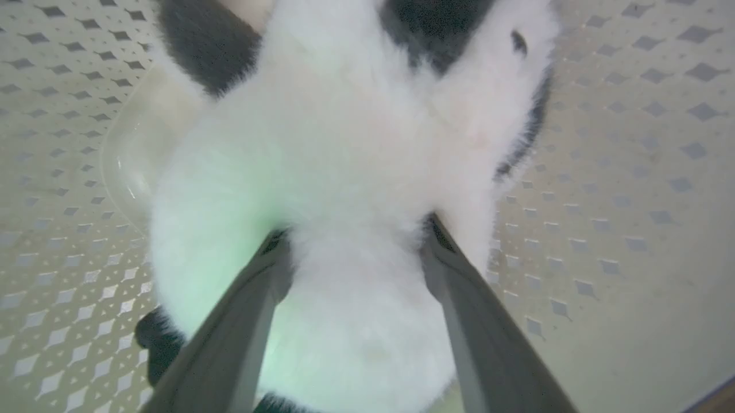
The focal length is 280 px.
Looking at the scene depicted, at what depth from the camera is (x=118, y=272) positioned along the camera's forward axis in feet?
0.559

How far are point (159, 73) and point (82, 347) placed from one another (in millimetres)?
150

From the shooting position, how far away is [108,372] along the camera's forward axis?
13.5cm

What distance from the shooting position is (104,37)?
13.6cm

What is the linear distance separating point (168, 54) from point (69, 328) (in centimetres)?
15.3

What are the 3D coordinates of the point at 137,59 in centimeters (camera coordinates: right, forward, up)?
(-12.4, 14.5, 8.5)

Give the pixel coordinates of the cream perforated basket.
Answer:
[631,172]

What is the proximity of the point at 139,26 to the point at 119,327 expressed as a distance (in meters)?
0.163

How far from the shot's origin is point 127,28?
0.137 metres

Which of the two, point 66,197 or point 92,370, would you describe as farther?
point 66,197

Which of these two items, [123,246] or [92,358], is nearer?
[92,358]

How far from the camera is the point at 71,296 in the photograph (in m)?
0.145

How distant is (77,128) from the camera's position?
153 millimetres

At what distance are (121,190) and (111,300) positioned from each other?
0.225 feet

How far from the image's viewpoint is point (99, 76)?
0.144 m

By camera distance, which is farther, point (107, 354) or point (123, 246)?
point (123, 246)

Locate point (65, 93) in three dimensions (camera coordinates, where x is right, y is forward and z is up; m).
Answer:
(-0.166, 0.144, 0.068)

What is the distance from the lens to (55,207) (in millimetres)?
157

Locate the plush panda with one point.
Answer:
(344,143)
